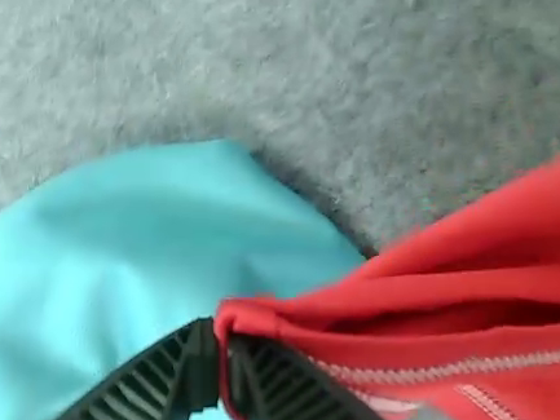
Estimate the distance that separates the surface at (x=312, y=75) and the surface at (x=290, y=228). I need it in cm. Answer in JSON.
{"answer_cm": 6.6}
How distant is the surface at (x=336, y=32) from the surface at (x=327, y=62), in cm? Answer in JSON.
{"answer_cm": 1.2}
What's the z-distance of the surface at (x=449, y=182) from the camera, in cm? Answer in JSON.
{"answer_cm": 22.4}
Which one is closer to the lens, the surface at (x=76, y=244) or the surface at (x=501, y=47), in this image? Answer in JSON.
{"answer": "surface at (x=76, y=244)"}
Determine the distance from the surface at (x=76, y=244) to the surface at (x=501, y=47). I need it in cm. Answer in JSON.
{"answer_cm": 16.6}
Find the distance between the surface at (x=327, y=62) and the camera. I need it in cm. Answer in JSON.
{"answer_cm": 23.4}
